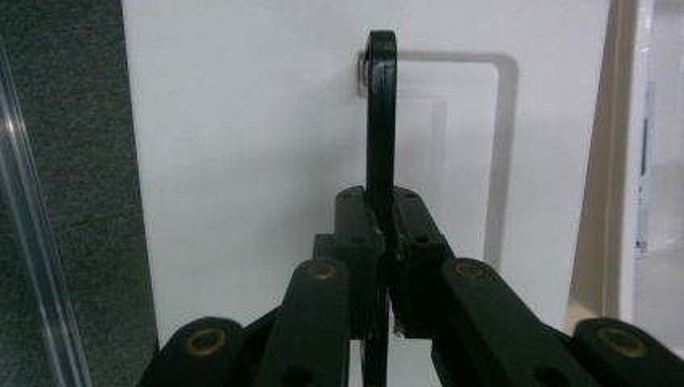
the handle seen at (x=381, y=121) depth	9 cm.
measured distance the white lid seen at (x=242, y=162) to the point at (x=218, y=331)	13 cm.
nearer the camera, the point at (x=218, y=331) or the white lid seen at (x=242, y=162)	The point at (x=218, y=331).
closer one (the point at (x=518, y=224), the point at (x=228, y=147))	The point at (x=228, y=147).
